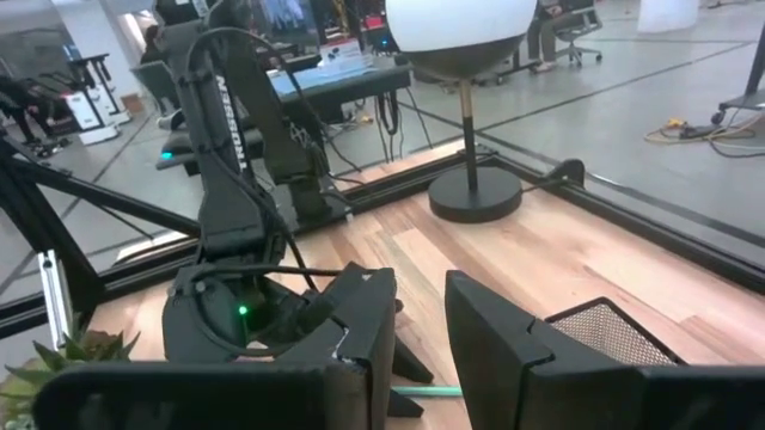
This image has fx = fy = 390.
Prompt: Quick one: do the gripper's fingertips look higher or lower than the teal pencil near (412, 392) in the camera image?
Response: higher

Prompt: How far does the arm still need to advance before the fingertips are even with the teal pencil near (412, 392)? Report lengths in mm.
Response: 188 millimetres

